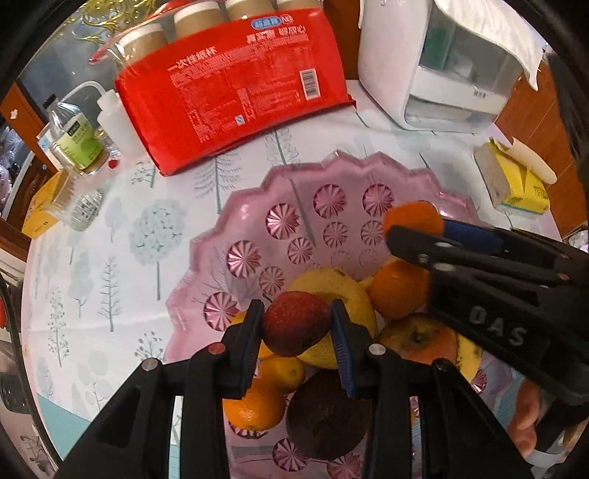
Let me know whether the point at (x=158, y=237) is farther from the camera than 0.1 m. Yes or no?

yes

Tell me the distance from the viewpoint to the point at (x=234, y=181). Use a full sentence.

The distance from the camera to the point at (x=234, y=181) is 0.252 m.

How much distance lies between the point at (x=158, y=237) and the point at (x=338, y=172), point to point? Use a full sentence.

Going straight from the point at (x=158, y=237) to the point at (x=338, y=172) covers 0.207 m.

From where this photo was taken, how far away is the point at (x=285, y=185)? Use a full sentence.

The point at (x=285, y=185) sits 0.171 m from the camera.

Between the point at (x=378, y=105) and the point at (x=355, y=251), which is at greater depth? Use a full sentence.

Between the point at (x=378, y=105) and the point at (x=355, y=251), the one lying at greater depth is the point at (x=378, y=105).

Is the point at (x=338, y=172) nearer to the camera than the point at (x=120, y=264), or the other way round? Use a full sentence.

Between the point at (x=120, y=264) and the point at (x=338, y=172), the one more in the foreground is the point at (x=338, y=172).

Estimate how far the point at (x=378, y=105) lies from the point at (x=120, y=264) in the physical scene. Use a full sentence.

The distance of the point at (x=120, y=264) from the point at (x=378, y=105) is about 0.442 m.

